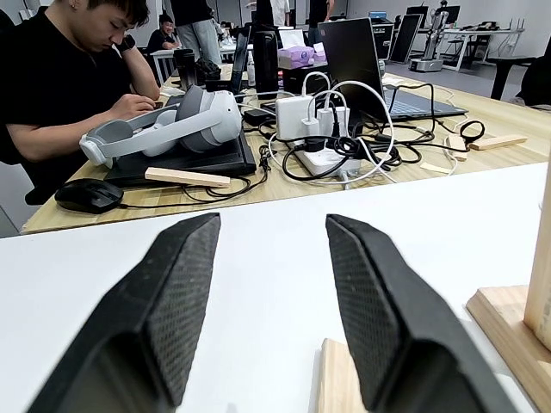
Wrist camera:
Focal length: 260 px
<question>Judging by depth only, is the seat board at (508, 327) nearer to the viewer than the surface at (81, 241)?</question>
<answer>yes</answer>
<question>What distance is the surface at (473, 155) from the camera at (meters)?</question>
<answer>0.500</answer>
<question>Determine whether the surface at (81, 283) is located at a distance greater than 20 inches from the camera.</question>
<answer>no</answer>
